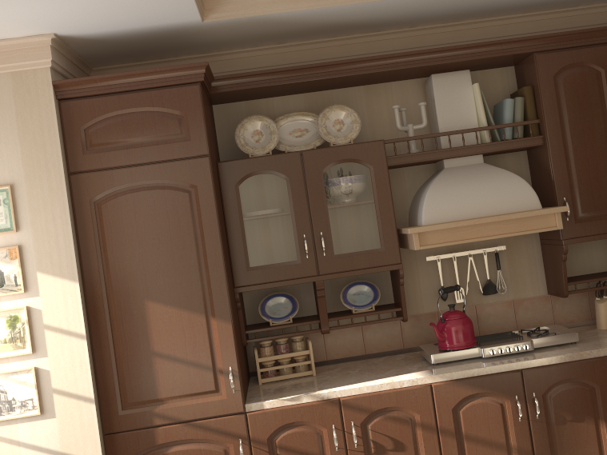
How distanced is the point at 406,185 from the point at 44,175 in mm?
1771

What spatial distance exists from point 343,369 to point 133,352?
1.03 meters

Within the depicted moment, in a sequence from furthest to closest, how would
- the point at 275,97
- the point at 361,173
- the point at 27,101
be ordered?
the point at 275,97
the point at 361,173
the point at 27,101

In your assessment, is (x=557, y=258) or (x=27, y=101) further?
(x=557, y=258)

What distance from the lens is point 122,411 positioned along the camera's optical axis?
9.98 ft

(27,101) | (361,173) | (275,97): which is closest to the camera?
(27,101)

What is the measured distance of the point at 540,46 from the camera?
134 inches

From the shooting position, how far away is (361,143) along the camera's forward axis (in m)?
3.38

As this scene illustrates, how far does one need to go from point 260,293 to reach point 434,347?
0.92 meters

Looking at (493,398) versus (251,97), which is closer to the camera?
(493,398)

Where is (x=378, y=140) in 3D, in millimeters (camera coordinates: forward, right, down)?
(3394, 361, -419)

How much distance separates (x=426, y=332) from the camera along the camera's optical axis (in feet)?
12.1

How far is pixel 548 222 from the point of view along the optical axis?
330cm

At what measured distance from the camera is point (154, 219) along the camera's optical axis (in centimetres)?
305

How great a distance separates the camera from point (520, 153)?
12.2 ft

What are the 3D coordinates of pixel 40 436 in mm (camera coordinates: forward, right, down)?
(2990, -1092, 866)

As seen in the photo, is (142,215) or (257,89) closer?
(142,215)

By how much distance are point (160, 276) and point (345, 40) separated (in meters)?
1.56

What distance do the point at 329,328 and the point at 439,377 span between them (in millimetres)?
603

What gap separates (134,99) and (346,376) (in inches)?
62.1

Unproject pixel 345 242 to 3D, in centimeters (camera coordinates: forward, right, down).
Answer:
(338, 20, 7)

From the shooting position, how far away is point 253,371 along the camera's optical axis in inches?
144

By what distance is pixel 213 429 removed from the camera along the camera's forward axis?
3052 millimetres
